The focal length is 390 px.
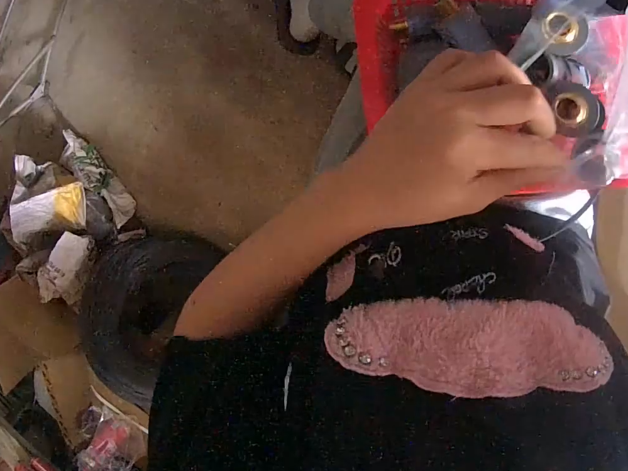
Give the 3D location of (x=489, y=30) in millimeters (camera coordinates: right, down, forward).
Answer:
(137, -185, 277)

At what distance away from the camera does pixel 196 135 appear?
1127 millimetres

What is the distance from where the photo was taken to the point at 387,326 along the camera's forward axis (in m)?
0.211

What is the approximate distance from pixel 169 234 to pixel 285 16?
2.411 feet

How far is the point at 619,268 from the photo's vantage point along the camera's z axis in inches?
26.34

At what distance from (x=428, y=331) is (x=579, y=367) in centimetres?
9.0

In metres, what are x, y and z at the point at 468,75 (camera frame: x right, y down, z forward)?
(0.075, -0.086, 0.180)

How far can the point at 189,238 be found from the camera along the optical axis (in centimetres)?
116.0

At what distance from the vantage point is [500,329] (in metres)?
0.193

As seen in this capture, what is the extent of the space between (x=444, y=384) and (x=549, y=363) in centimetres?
6.1

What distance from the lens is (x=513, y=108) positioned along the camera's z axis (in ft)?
0.535

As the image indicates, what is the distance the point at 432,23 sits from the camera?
0.962ft

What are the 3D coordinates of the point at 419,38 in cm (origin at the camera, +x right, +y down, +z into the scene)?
(8.1, -17.7, 30.3)

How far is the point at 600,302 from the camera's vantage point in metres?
0.313

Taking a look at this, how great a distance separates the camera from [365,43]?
0.299 metres
